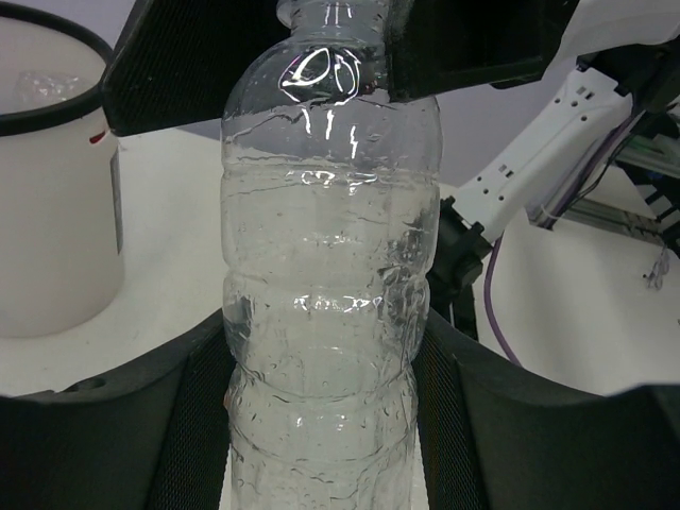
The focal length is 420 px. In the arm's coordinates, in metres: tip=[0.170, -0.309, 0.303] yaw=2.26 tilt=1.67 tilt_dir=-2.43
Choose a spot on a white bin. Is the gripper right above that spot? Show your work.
White bin: pixel (60, 188)
Where the gripper would land: (323, 326)
Error right in the picture: about -0.187 m
Error up in the picture: about 0.168 m
Picture right, in the arm's axes = (cos(yaw), sin(yaw)) = (cos(2.26), sin(2.26)) = (-0.636, 0.772)
Picture up, in the arm's axes = (-sin(yaw), cos(yaw)) = (-0.772, -0.636)
Move = error right * picture right + error up * picture up = -0.187 * (-0.636, 0.772) + 0.168 * (-0.772, -0.636) = (-0.011, -0.251) m
Goal = tip + move = (0.170, -0.309) + (-0.011, -0.251) = (0.159, -0.560) m
Distance to move = sqrt((-0.011)^2 + (-0.251)^2) = 0.251 m
Lined up (within 0.02 m)? 0.251 >= 0.02, so no
